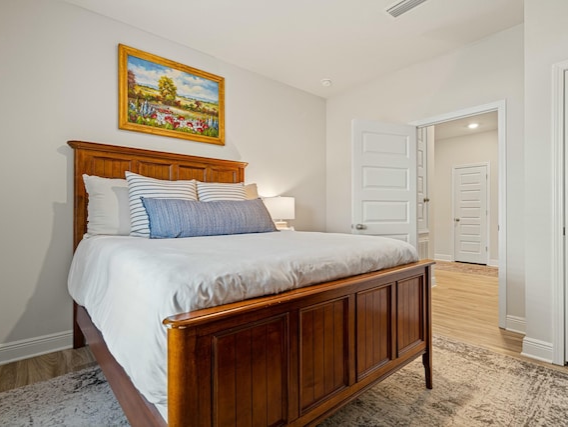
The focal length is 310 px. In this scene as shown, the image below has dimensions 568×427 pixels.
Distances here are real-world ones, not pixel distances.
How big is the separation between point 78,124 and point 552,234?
3647mm

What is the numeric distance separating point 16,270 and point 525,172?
12.4 ft

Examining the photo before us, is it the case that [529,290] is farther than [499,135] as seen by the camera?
No

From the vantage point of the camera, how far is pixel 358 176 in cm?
342

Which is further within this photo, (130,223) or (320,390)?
(130,223)

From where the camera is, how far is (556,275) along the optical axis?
2.12 metres

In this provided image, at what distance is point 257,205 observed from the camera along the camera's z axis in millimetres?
2517

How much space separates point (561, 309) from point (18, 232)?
3.83 m

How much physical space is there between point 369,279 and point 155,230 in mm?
1373

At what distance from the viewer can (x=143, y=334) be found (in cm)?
99

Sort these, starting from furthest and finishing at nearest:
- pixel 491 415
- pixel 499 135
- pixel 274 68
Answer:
pixel 274 68 > pixel 499 135 > pixel 491 415

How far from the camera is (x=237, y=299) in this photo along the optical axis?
1.06 meters

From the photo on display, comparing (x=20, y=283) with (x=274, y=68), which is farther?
(x=274, y=68)

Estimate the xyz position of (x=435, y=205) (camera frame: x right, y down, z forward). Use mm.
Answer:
(3427, -182, 6993)

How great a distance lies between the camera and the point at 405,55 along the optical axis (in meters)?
3.33

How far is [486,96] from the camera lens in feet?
9.79

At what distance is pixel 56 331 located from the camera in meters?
2.41

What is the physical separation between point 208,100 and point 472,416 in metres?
3.29

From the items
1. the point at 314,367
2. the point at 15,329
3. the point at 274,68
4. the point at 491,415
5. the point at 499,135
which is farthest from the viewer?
the point at 274,68

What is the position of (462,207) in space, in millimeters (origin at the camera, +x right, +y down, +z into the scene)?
(3812, -129, 6597)

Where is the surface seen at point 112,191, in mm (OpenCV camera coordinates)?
(-1266, -163, 2322)

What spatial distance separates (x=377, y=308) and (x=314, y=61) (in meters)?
2.88

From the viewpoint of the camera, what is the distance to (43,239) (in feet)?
7.75
